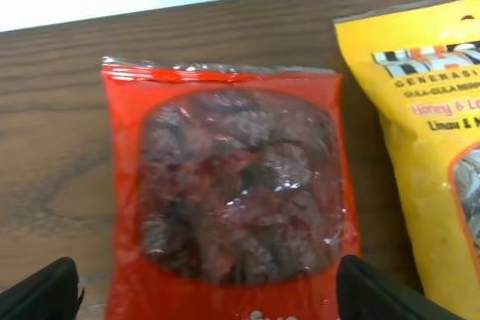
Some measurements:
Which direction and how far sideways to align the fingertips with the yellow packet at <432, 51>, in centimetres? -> Right: 11 centimetres
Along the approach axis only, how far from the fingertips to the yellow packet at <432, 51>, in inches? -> 3 inches
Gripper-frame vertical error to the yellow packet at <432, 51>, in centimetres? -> Up: 6 centimetres
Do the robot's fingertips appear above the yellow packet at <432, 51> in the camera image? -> No
